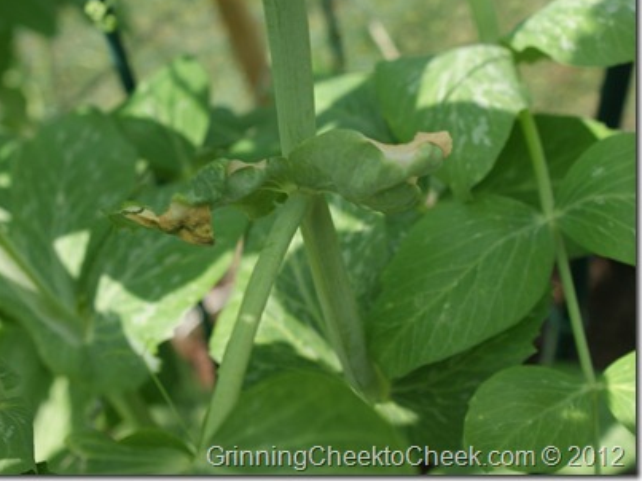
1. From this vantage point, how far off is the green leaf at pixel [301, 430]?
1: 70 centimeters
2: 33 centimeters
2
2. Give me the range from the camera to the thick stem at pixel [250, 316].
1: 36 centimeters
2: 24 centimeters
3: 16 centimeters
1
